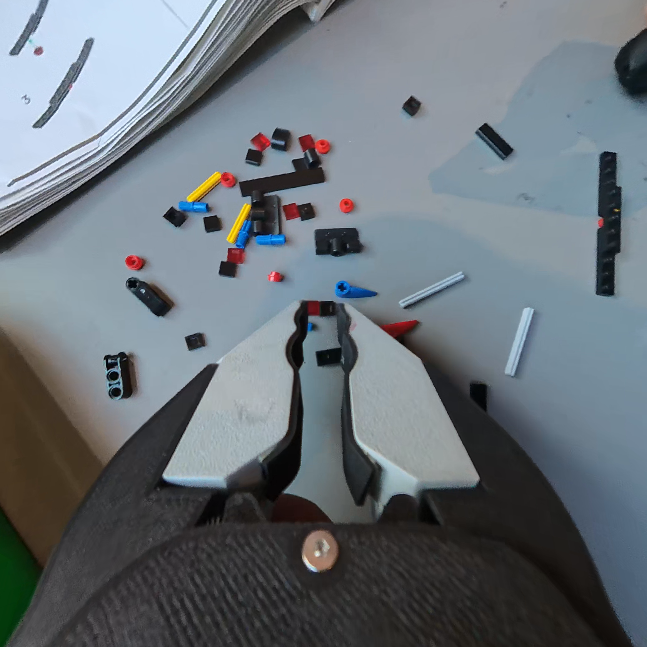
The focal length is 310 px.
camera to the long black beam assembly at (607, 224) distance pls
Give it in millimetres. 178mm
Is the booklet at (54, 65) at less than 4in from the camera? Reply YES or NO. NO
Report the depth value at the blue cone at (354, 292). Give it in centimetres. 16.7cm
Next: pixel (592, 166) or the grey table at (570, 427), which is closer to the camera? The grey table at (570, 427)
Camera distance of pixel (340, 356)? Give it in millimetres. 162mm
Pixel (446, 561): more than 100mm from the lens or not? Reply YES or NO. NO
